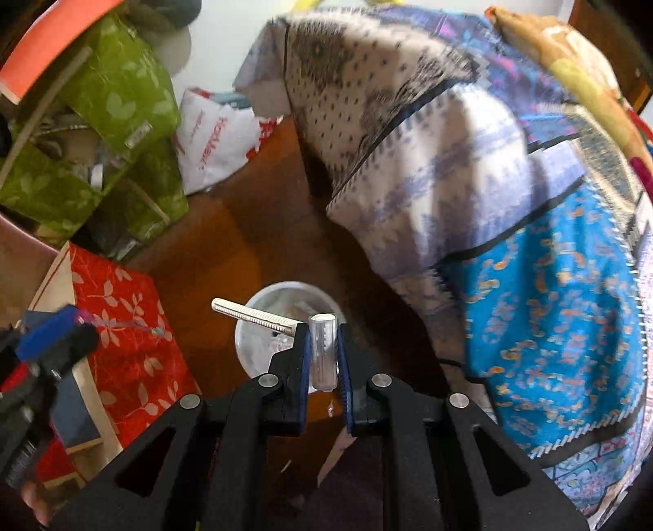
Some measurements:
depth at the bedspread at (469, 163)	14 centimeters
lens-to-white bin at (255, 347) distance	45 centimeters
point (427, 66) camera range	12 centimeters
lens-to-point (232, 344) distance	58 centimeters
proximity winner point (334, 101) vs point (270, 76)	point (334, 101)
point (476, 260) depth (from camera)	16 centimeters
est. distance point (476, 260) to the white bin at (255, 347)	40 centimeters
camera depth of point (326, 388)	13 centimeters
